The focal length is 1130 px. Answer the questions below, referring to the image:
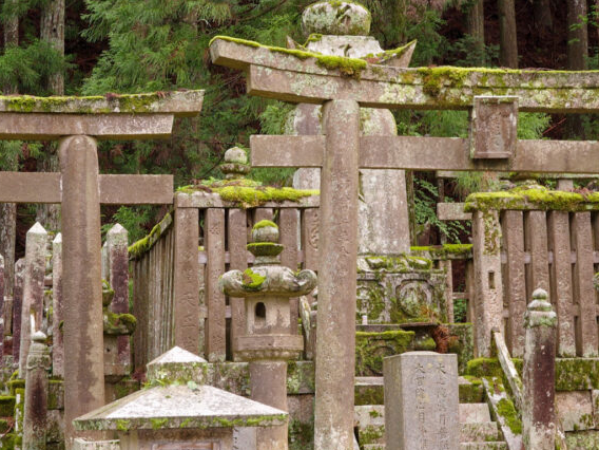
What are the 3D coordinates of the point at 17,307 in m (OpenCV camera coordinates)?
(-3.27, 0.96, 12.98)

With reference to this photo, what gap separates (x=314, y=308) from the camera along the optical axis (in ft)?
34.1

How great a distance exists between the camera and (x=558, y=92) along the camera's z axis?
955cm

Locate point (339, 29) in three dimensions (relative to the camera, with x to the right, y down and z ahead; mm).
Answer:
(418, -2078, 12033)

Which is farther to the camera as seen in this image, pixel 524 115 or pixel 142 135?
pixel 524 115

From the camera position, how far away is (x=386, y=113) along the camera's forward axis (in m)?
12.2

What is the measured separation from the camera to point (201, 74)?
1696cm

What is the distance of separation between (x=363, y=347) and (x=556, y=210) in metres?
2.37

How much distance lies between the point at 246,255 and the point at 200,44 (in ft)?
22.9

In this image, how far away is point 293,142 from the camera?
28.3 feet

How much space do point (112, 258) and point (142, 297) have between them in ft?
4.98

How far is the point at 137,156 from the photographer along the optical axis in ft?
58.0

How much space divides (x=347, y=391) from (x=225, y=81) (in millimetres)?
9758

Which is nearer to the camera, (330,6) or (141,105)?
(141,105)

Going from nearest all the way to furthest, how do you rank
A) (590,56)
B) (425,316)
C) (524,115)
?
1. (425,316)
2. (524,115)
3. (590,56)

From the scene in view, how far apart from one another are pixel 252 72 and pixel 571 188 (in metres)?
4.78

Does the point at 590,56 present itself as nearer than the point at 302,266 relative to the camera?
No

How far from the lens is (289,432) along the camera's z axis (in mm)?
9216

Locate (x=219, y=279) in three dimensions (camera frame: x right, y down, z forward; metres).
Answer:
(-0.65, 0.44, 9.15)

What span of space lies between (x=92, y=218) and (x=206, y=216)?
1.11m

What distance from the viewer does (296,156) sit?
8622 mm

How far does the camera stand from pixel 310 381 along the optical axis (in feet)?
31.1

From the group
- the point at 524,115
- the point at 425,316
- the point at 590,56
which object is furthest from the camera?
the point at 590,56
